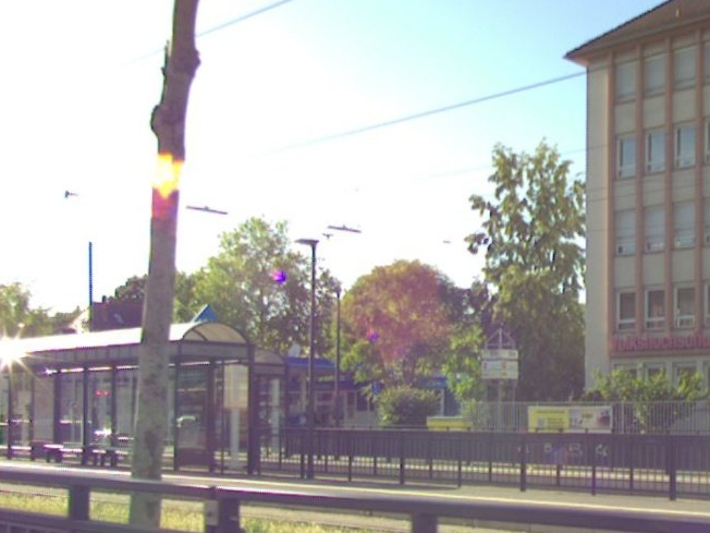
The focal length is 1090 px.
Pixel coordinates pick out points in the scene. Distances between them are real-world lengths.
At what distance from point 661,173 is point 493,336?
12.5 metres

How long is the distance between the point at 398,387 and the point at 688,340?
1888cm

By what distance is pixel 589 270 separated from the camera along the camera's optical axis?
47.4 m

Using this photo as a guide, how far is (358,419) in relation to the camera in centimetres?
7729

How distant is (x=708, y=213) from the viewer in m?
43.5

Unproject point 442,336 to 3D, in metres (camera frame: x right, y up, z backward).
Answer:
(4.62, -3.53, -55.94)

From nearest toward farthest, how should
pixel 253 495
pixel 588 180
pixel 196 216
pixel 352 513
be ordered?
pixel 352 513, pixel 253 495, pixel 196 216, pixel 588 180

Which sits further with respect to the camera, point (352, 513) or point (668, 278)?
point (668, 278)

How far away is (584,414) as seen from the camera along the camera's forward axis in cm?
4103

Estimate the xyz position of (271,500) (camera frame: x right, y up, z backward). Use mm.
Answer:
(-1315, -3679, -17456)

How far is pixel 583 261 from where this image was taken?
4766cm

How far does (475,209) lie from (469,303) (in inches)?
182

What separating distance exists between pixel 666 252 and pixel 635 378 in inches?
367

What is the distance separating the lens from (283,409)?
31689mm

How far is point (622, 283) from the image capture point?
151 feet

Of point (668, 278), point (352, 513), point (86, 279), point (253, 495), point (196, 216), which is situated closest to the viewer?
point (352, 513)

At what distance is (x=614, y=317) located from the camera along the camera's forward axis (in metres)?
46.3

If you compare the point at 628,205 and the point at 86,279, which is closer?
the point at 628,205

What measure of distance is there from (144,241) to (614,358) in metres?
43.4

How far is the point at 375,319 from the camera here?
54.6m

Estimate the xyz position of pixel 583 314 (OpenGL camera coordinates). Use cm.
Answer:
(1012, -205, -4722)

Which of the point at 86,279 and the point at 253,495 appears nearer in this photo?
the point at 253,495

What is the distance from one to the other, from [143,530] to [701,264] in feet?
110
